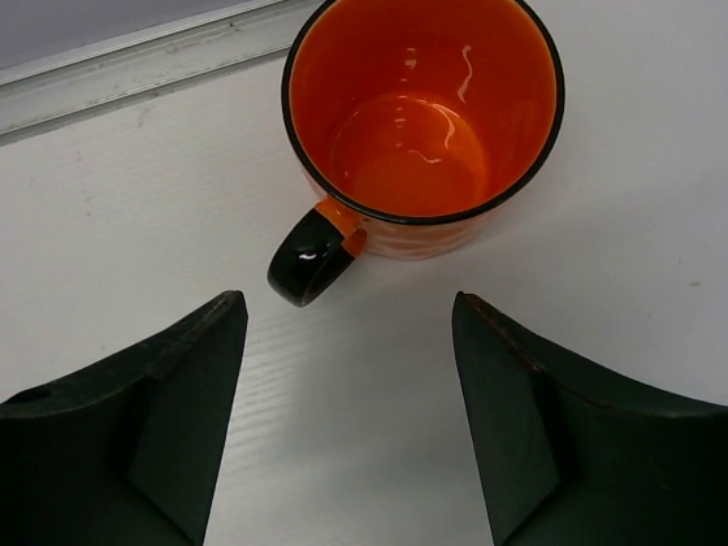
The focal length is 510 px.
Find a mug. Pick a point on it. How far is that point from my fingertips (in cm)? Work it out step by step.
Where the fingertips would meet: at (346, 303), depth ≈ 14.9 cm
Mug: at (424, 81), depth ≈ 22.5 cm
Forward = object depth − fingertip depth = 22.5 − 14.9 = 7.6 cm
Right of the fingertips ≈ 3.4 cm
Down from the fingertips ≈ -8.7 cm
Total distance = √(forward² + right² + down²) = √(7.6² + 3.4² + (-8.7)²) = 12.0 cm
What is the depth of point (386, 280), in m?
0.230
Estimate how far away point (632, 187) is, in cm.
23.5
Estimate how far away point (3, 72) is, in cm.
25.6
